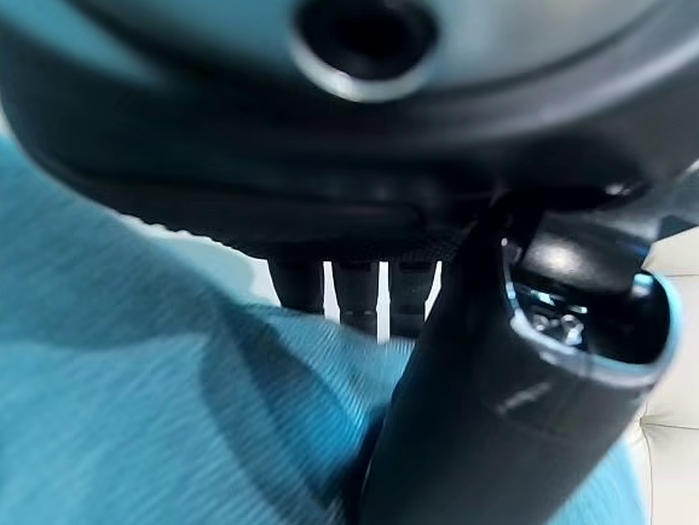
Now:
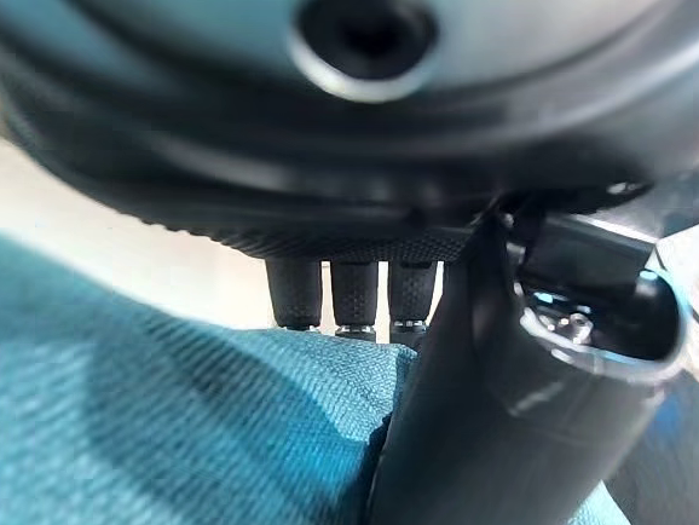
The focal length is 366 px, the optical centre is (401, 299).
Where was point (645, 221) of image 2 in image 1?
moved
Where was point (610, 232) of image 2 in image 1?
moved
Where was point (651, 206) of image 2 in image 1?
moved
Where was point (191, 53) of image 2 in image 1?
on the gripper
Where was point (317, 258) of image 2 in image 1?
on the gripper
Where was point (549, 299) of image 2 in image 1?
moved
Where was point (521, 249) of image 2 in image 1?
moved
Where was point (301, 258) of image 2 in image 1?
on the gripper
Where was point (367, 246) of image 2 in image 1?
on the gripper
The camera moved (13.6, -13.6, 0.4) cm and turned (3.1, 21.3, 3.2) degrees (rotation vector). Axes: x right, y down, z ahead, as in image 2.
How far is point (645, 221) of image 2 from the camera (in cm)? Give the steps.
In image 1: it moved, so can't triangulate
Depth by eye: about 6.4 cm
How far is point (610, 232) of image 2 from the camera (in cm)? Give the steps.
In image 1: it moved, so can't triangulate
Depth by eye: about 6.3 cm
